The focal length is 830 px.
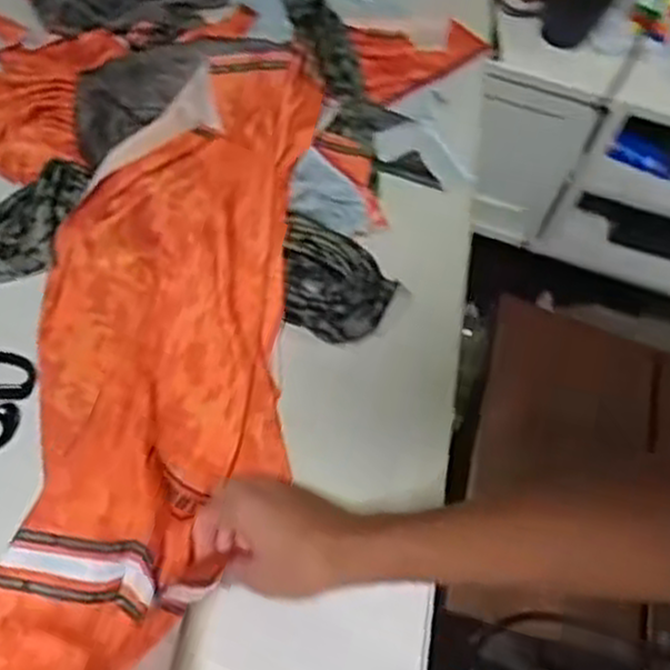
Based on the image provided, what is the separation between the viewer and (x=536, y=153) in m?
1.19

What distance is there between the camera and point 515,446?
3.469 ft

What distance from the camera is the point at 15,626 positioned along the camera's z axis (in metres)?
0.58

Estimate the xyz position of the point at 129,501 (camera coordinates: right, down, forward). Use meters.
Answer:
(-0.151, 0.119, 0.617)

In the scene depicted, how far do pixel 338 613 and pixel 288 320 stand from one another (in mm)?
241

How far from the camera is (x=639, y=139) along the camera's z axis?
1151 mm

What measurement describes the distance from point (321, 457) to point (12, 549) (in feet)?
0.88

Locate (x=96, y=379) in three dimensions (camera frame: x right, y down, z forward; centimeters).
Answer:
(-19.5, 3.5, 67.1)

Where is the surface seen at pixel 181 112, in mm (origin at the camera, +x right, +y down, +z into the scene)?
(-144, -210, 751)

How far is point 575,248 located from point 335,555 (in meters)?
0.97

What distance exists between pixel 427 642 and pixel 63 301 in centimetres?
39.4

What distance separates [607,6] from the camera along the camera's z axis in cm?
104.1

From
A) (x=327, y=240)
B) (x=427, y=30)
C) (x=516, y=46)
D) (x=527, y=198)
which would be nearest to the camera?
(x=327, y=240)

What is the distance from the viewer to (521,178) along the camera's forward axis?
4.071 feet

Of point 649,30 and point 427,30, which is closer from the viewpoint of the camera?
point 427,30

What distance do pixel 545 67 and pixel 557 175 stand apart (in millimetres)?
195

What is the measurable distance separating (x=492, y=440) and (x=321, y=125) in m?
0.48

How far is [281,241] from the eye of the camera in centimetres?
71.0

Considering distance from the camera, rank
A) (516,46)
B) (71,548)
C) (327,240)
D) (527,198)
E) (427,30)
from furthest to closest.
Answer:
(527,198) → (516,46) → (427,30) → (327,240) → (71,548)

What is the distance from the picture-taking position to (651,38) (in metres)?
1.07

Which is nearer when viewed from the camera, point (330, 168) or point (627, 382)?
point (330, 168)

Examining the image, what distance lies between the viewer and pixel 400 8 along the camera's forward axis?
3.029 ft

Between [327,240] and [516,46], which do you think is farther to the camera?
[516,46]
